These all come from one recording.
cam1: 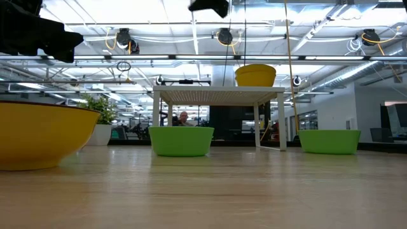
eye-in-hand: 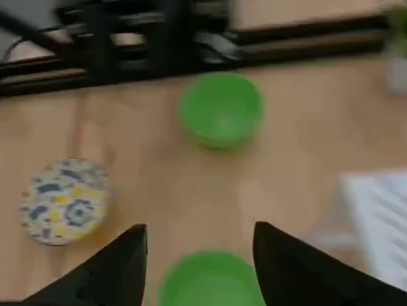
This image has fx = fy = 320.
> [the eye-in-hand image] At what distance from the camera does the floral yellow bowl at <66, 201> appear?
roughly 45 centimetres
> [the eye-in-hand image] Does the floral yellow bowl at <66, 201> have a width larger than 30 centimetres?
no
